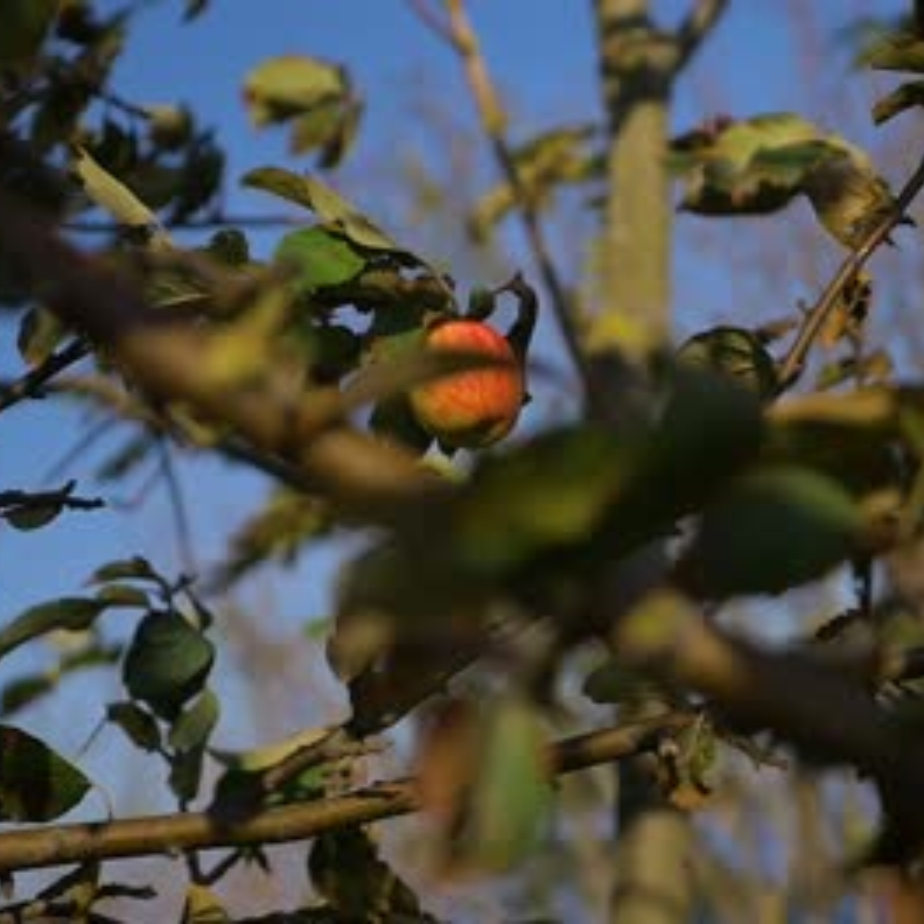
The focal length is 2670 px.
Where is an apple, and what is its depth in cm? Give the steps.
Position in the image: (470, 390)
Opposite edges: (463, 446), (477, 323)
Apparent span = √((477 − 463)² + (446 − 323)²) = 124 px
True span ≈ 5.5 cm
Depth = focal length × true span / apparent span = 2670 × 5.5 / 124 = 118.4 cm
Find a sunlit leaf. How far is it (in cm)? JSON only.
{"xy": [8, 768], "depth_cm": 129.0}
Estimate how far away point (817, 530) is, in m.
0.756
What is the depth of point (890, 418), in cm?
83.9
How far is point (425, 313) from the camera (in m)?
1.232
